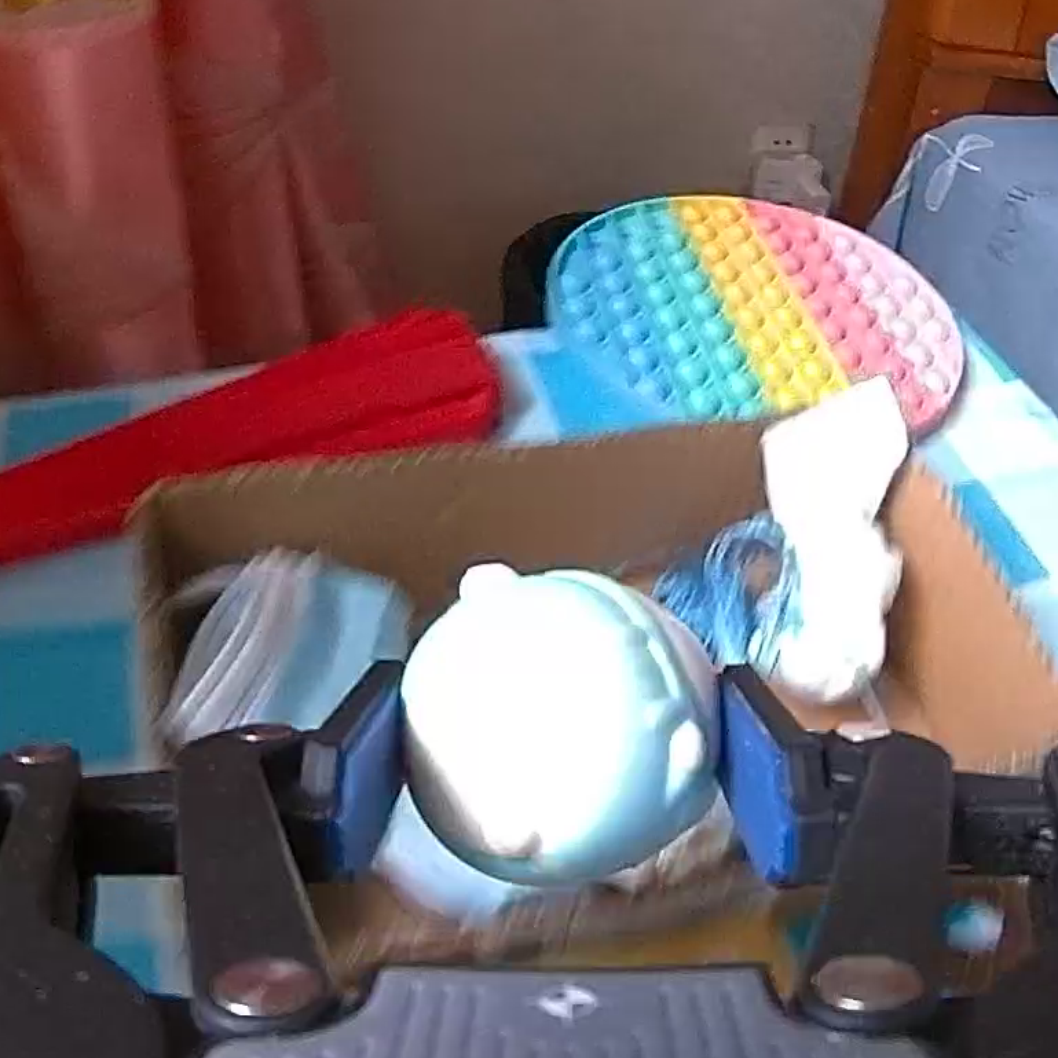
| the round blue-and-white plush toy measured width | 1.7 in |
